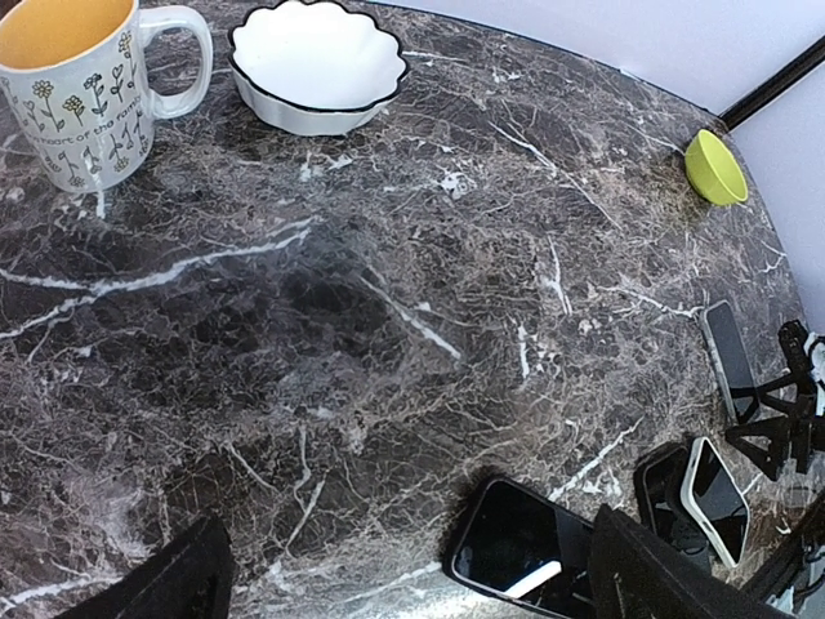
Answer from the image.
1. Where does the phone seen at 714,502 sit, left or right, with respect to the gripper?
Right.
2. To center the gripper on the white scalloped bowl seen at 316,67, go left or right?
Left.
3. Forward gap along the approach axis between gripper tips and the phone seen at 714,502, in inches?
6.2 in.
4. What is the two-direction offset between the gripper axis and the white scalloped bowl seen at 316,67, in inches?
Left: 3.0 in, up: 5.5 in.
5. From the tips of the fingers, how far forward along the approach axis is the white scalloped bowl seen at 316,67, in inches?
12.5 in.
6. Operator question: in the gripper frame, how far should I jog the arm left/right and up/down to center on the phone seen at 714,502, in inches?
Right: 11.5 in, down: 8.1 in.
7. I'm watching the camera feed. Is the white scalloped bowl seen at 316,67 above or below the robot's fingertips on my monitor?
Above.
